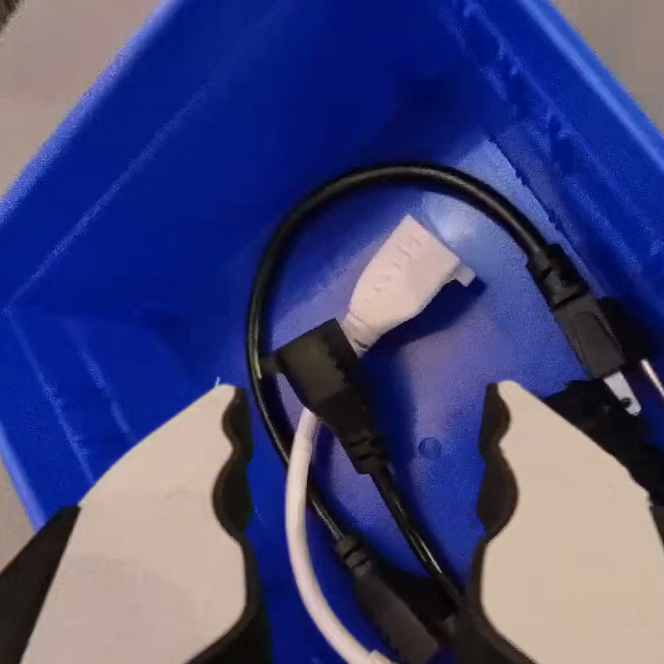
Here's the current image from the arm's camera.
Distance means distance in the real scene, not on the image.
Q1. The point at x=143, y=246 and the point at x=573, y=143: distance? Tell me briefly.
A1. Just about 7 inches.

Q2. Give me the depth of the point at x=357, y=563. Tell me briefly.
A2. Approximately 9 inches.

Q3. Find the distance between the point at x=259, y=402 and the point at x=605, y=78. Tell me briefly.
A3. Somewhere around 7 inches.

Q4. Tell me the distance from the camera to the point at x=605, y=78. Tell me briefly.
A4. That's 5 inches.

